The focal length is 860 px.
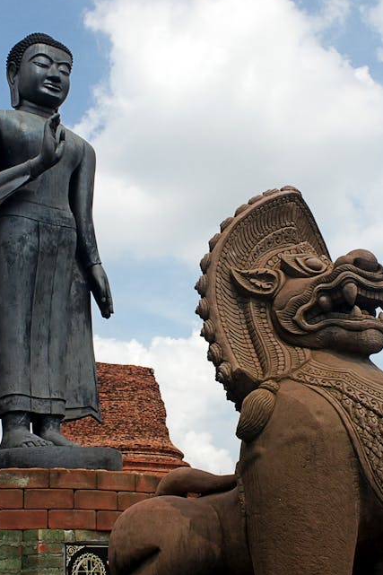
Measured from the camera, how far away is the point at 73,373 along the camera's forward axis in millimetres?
6134

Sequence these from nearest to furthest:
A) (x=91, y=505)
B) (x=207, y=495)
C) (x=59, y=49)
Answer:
1. (x=207, y=495)
2. (x=91, y=505)
3. (x=59, y=49)

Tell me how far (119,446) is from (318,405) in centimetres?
1645

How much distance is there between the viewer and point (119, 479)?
534 centimetres

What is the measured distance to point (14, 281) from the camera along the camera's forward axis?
5.82 m

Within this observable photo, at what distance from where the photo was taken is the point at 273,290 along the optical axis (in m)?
3.22

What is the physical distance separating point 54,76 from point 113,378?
14357 millimetres

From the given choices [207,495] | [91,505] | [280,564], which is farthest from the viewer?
[91,505]

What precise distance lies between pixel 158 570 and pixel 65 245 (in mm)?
3397

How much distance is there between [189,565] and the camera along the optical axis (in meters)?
2.99

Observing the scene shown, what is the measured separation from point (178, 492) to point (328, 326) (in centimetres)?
90

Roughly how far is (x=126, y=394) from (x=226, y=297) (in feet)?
55.6

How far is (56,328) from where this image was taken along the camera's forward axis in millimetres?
5980

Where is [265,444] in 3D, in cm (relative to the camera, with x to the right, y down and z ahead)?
(25, 52, 288)

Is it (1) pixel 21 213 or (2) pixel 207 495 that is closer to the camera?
(2) pixel 207 495

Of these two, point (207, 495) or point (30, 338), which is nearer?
point (207, 495)

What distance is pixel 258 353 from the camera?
10.4ft

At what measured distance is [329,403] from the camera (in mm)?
2882

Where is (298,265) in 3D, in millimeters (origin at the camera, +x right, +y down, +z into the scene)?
(399, -80, 3236)

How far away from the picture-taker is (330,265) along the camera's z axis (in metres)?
3.23

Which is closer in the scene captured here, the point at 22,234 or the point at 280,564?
the point at 280,564

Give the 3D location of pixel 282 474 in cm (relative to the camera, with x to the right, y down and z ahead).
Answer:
(30, 61, 281)

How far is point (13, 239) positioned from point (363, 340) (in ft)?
10.9
